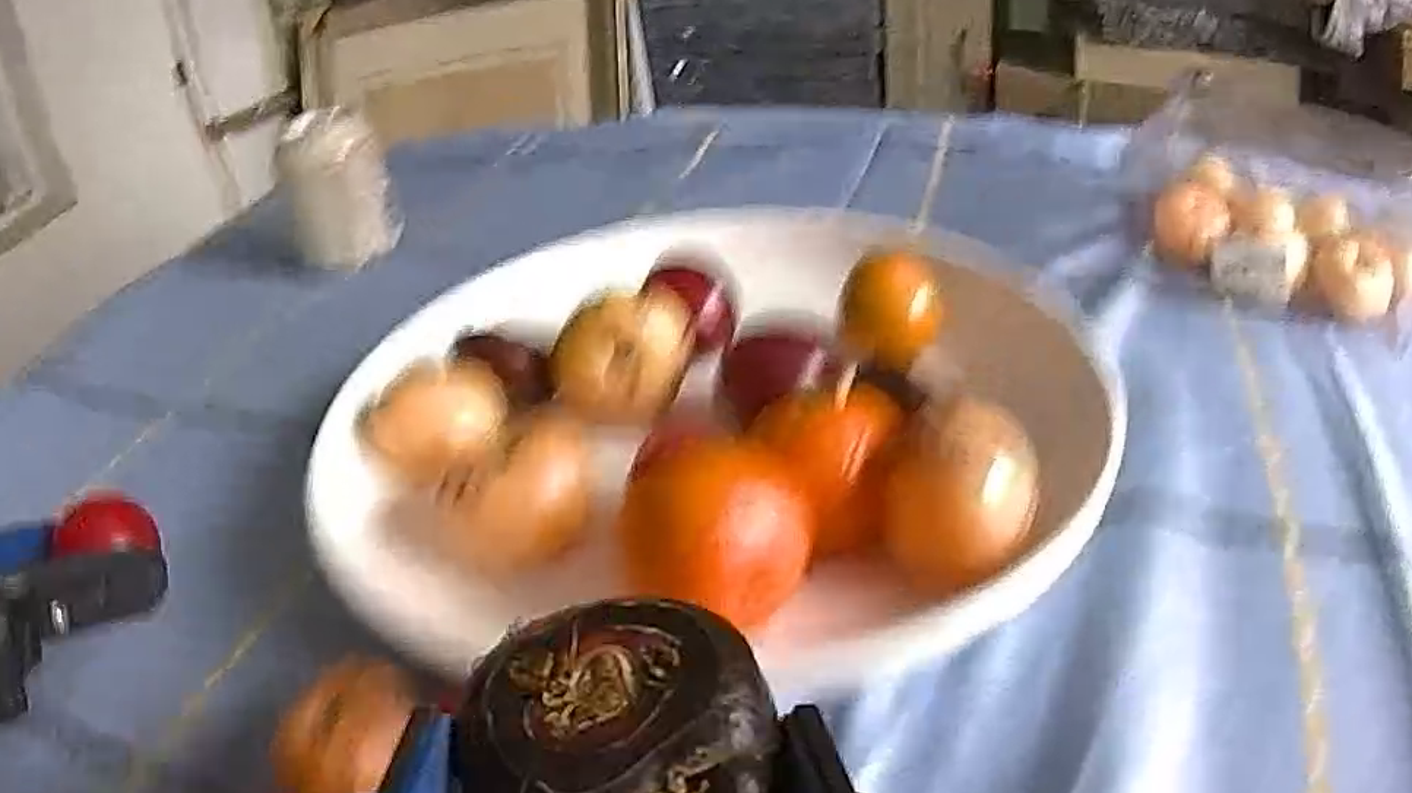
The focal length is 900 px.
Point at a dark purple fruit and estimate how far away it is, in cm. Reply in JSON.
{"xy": [524, 374], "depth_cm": 30.5}
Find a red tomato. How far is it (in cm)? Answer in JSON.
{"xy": [101, 526], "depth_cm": 20.6}
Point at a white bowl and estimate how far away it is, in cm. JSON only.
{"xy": [1010, 341], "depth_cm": 28.9}
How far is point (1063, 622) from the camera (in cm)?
22.2
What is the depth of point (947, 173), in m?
0.477
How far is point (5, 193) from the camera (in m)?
1.166
